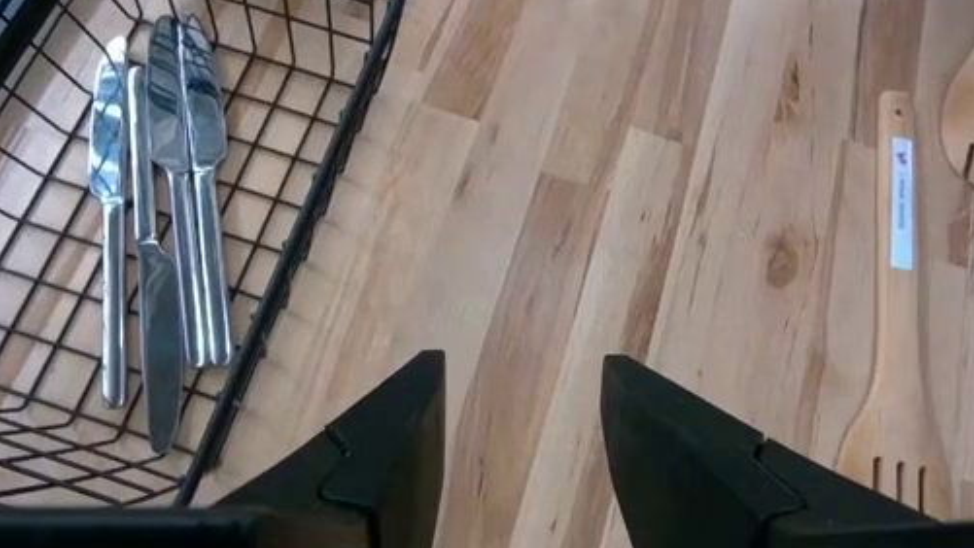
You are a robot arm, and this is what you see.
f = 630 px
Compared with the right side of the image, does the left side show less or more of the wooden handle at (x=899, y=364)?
less
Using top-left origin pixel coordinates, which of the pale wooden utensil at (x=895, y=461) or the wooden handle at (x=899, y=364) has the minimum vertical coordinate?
the wooden handle
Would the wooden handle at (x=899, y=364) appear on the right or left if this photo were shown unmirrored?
right
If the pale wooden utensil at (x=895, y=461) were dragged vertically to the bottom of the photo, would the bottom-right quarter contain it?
yes
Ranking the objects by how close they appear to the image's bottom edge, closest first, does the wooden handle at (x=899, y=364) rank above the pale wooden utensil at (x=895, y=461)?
no
